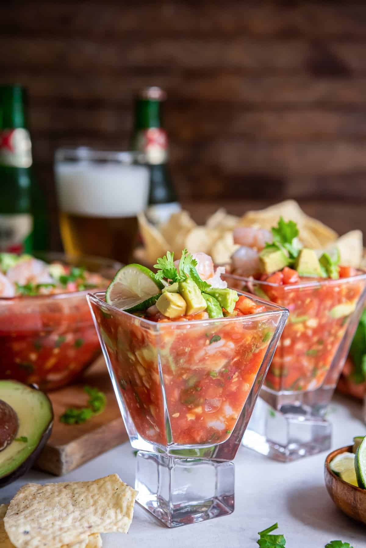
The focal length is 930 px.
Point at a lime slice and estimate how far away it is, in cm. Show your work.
Location: (133, 287)
Edges: (105, 298), (157, 279)
Size in pixels = √((157 - 105)² + (298 - 279)²) = 55 px
Physical size ≈ 3.1 cm
Depth = focal length · physical size / size in pixels = 930 · 3.1 / 55 = 52.4 cm
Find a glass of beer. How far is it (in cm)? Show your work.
Location: (99, 200)
Edges: (95, 150), (106, 256)
Size in pixels = √((106 - 95)² + (256 - 150)²) = 107 px
Physical size ≈ 10.1 cm
Depth = focal length · physical size / size in pixels = 930 · 10.1 / 107 = 87.8 cm
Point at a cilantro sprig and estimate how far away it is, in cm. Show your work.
Location: (183, 268)
Edges: (156, 261), (210, 285)
Size in pixels = √((210 - 156)² + (285 - 261)²) = 59 px
Physical size ≈ 3.2 cm
Depth = focal length · physical size / size in pixels = 930 · 3.2 / 59 = 50.4 cm
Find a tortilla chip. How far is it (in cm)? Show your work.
Location: (273, 215)
Edges: (238, 222), (301, 209)
Size in pixels = √((301 - 238)² + (222 - 209)²) = 64 px
Physical size ≈ 5.4 cm
Depth = focal length · physical size / size in pixels = 930 · 5.4 / 64 = 78.5 cm
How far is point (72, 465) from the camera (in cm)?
57.9
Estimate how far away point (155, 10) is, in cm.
113.4
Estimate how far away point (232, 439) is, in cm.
52.5
